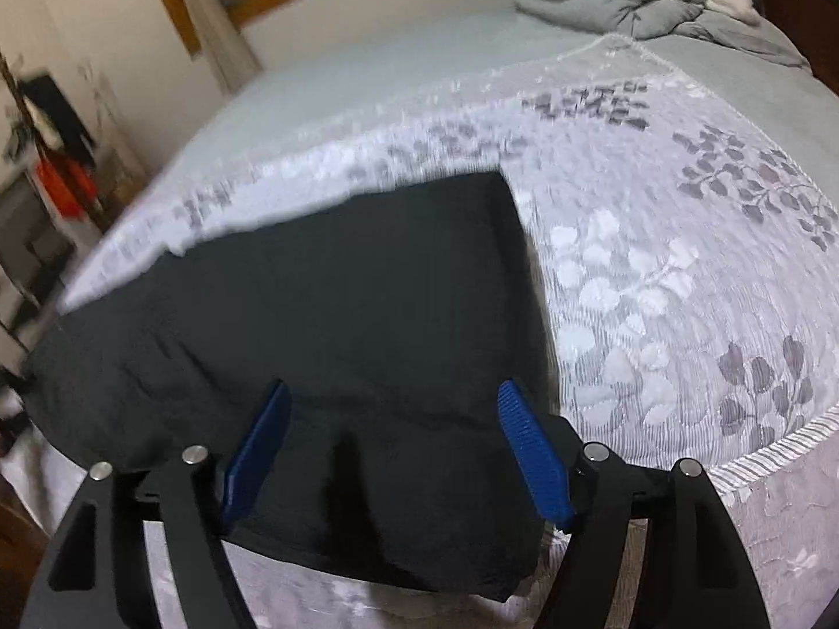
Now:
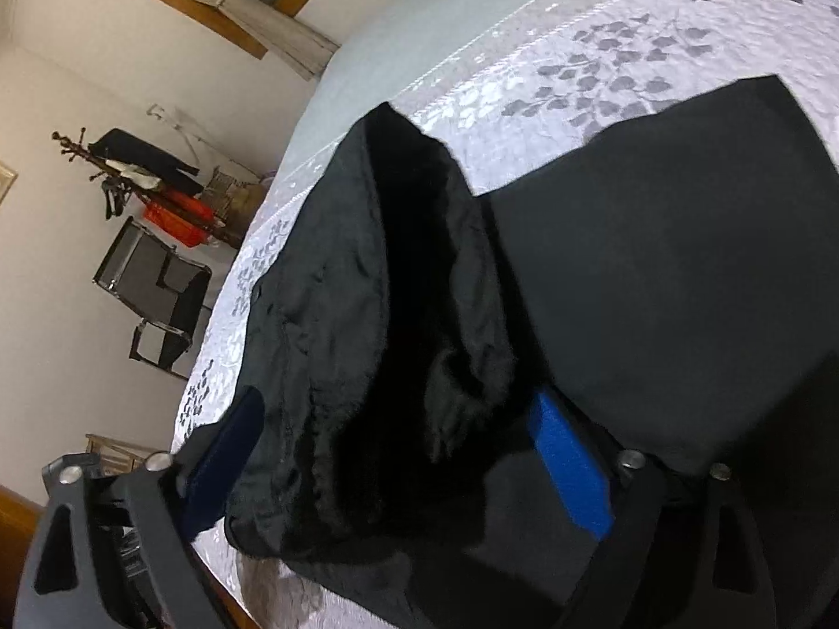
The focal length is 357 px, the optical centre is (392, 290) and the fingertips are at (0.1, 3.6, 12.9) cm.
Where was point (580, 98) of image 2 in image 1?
[401, 177]
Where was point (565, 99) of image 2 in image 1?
[391, 175]
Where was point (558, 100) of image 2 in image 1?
[386, 175]
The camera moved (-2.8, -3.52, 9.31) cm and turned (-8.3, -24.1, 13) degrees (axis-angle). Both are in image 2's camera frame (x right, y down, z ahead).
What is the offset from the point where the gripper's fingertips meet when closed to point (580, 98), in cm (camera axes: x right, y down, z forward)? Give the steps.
Same point in image 1: (401, 177)
Lens distortion: too large to triangulate
Depth: about 22.3 cm
Right of the camera: about 14.8 cm
Down from the camera: about -15.2 cm
From the fingertips = (right, down, depth) - fingertips = (14.8, -15.2, 22.3) - (0.1, 3.6, 12.9) = (14.7, -18.8, 9.4) cm
If I closed now, would that point be between the fingertips? no
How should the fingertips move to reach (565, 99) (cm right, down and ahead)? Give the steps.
Same point in image 1: (391, 175)
Lens distortion: too large to triangulate
Depth: about 23.6 cm
Right of the camera: about 14.1 cm
Down from the camera: about -15.6 cm
From the fingertips = (right, down, depth) - fingertips = (14.1, -15.6, 23.6) - (0.1, 3.6, 12.9) = (14.0, -19.2, 10.7) cm
If I closed now, would that point be between the fingertips? no
